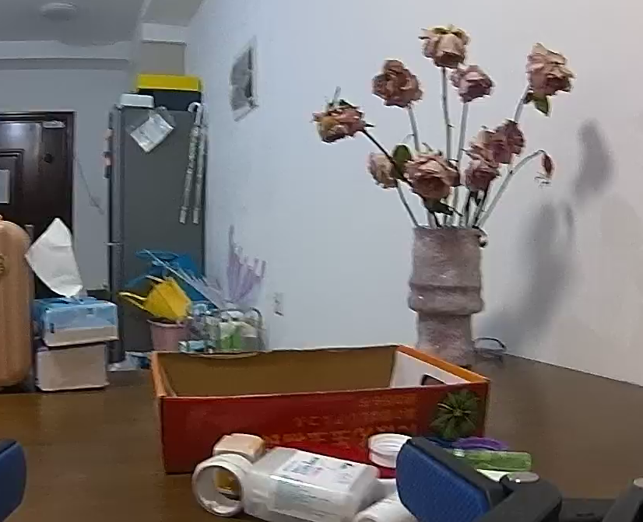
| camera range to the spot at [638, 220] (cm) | 84.6 |
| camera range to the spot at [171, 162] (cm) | 331.6 |
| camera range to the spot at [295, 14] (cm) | 211.7 |
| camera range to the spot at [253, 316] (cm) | 247.4 |
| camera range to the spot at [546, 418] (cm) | 67.0 |
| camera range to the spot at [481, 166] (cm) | 88.6 |
